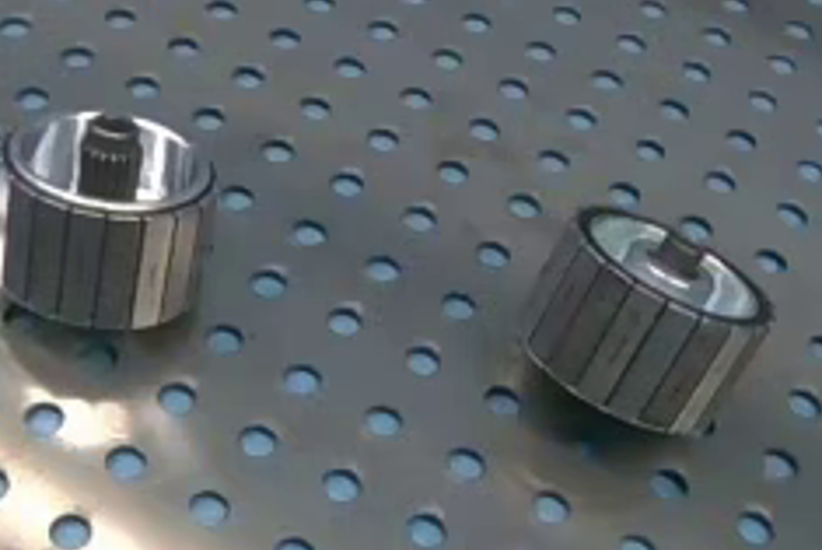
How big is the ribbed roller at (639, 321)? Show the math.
Real size ≈ 3.9 cm
Edges: (546, 267), (734, 376)
Size in the image = √((734 − 546)² + (376 − 267)²) = 217 px
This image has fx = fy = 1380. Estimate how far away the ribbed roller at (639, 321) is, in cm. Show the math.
Depth = focal length × real size ÷ size in the image = 1380 × 3.9 ÷ 217 = 24.8 cm
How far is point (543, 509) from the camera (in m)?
0.257
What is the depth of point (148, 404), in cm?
25.6
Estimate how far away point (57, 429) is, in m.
0.249
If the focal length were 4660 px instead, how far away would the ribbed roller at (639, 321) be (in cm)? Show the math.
Depth = focal length × real size ÷ size in the image = 4660 × 3.9 ÷ 217 = 83.8 cm
